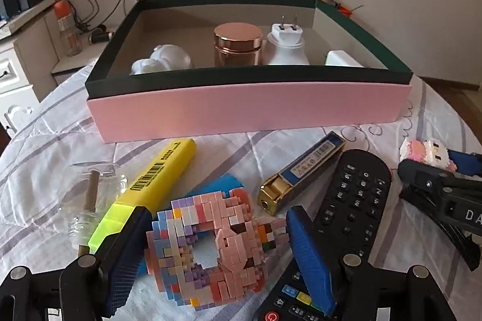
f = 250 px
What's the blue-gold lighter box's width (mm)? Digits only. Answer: 18
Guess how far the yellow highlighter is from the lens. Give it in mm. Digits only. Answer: 136
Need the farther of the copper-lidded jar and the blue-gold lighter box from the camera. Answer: copper-lidded jar
